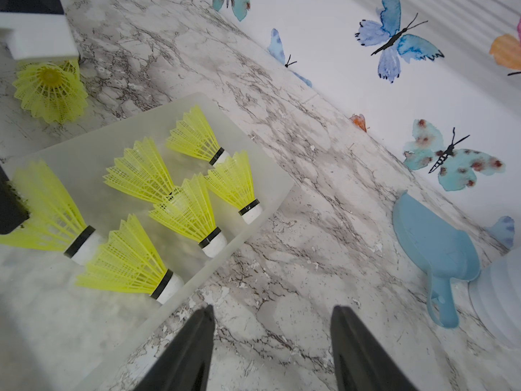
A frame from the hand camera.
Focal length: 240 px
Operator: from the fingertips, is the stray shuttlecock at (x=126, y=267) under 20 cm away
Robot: Yes.
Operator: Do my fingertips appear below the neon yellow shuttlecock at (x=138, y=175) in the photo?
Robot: Yes.
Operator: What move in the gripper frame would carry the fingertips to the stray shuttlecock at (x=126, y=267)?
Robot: It's 10.7 cm to the left, 4.6 cm down and 7.5 cm forward in the gripper's frame.
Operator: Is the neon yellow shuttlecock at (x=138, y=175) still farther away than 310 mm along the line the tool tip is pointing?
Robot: No.
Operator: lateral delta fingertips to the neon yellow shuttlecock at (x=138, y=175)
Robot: It's 12.3 cm to the left.
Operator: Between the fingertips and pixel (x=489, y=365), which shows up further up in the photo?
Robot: The fingertips are further up in the photo.
